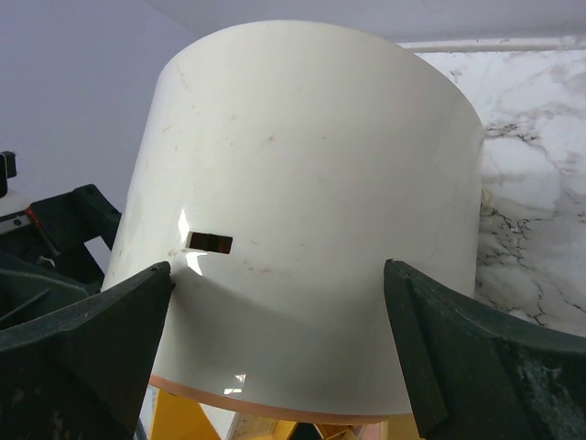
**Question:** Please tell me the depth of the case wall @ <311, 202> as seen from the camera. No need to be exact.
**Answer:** Somewhere near 14 centimetres.

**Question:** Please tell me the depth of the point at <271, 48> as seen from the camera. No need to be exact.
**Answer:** Somewhere near 15 centimetres.

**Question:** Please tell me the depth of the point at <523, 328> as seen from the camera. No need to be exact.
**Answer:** Somewhere near 8 centimetres.

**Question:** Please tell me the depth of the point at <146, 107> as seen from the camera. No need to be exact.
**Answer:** Somewhere near 69 centimetres.

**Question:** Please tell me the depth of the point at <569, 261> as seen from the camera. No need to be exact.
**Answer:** Somewhere near 26 centimetres.

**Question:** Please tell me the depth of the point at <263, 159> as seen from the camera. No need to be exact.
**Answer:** Somewhere near 14 centimetres.

